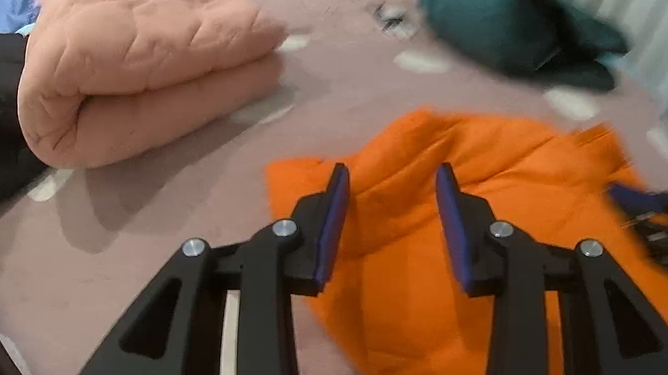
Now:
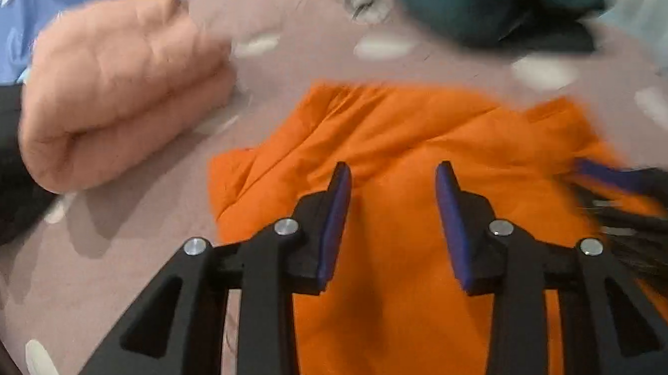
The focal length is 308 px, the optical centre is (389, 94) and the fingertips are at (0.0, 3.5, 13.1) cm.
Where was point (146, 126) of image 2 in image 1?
[175, 104]
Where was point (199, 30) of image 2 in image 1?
[258, 6]
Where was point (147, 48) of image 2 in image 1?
[193, 14]
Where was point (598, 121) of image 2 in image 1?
[626, 148]
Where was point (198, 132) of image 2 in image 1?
[235, 121]
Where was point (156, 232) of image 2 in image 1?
[176, 230]
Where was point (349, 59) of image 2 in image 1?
[391, 69]
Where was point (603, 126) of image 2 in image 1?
[630, 153]
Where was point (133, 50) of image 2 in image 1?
[175, 13]
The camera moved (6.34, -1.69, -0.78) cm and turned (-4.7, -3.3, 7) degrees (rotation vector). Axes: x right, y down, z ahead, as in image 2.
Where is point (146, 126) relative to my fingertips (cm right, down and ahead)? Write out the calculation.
In image 1: (175, 104)
Lens distortion: too large to triangulate
Depth by eye ≈ 19.3 cm
Right of the camera ≈ -20.1 cm
Down from the camera ≈ 2.7 cm
Offset = (right, down, depth) − fingertips = (-20.1, 2.7, 19.3) − (0.0, 3.5, 13.1) = (-20.1, -0.8, 6.2) cm
Between the fingers? no
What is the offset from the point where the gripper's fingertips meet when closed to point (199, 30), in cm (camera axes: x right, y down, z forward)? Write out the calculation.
In image 1: (258, 6)
Lens distortion: too large to triangulate
Depth by eye ≈ 22.4 cm
Right of the camera ≈ -16.4 cm
Down from the camera ≈ -5.5 cm
Offset = (right, down, depth) − fingertips = (-16.4, -5.5, 22.4) − (0.0, 3.5, 13.1) = (-16.4, -9.0, 9.3) cm
Between the fingers? no
